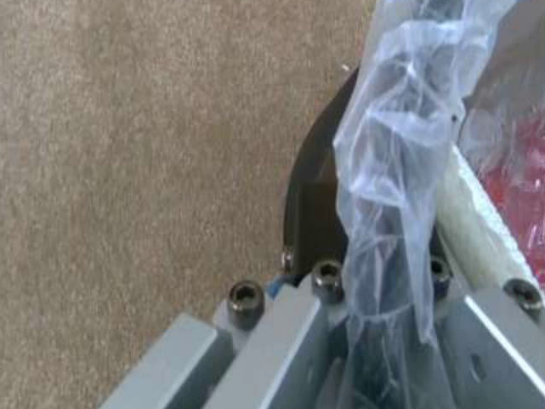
more remote of the spot at pixel (279, 85) and the spot at pixel (53, 329) - The spot at pixel (279, 85).
distance camera to the spot at pixel (93, 376) - 35 cm.
the spot at pixel (89, 139) depth estimate - 39 cm.
measured distance the spot at pixel (121, 91) to the spot at pixel (20, 354) - 18 cm.
viewer distance to the spot at pixel (13, 157) - 38 cm.
range to the spot at pixel (20, 354) - 35 cm.
the spot at pixel (121, 91) distance from viewpoint - 40 cm.
